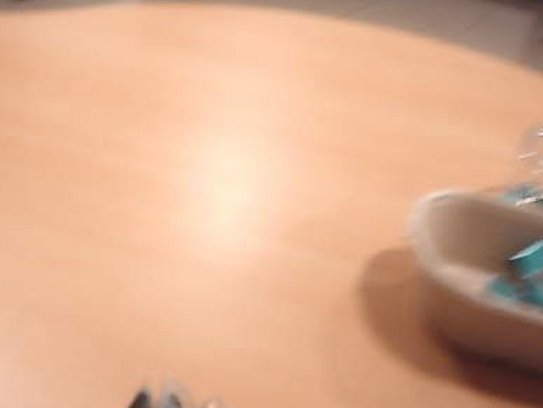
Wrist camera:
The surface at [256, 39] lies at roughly 73.3 cm from the camera.
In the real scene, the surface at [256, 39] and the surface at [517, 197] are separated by 36.0 cm, point to point.
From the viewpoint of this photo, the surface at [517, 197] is 50.1 cm away.
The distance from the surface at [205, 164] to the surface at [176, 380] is 21.1 cm.
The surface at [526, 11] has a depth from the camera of 402.8 cm.
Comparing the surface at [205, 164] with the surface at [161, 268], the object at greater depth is the surface at [205, 164].
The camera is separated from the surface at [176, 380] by 31.3 cm.
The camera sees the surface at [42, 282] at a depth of 35.3 cm.
